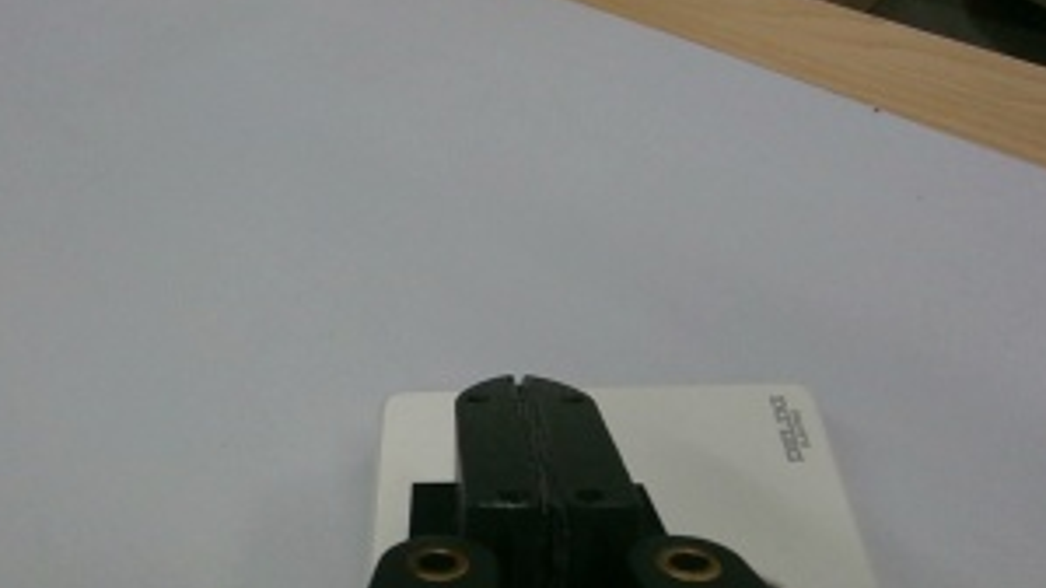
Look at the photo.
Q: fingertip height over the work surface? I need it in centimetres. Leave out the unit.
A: 5.2
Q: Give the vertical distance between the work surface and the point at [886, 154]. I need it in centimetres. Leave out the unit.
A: 0.0
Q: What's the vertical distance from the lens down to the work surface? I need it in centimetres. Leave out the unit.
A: 14.6
